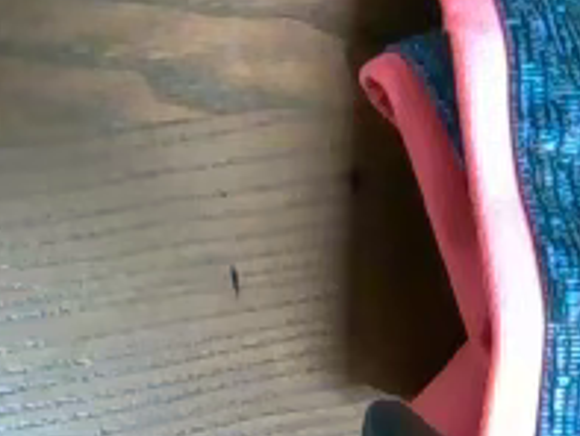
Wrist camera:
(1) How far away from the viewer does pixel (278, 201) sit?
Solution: About 22.0 cm.
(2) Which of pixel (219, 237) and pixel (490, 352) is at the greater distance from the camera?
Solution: Pixel (219, 237).
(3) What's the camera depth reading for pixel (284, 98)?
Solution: About 22.1 cm.
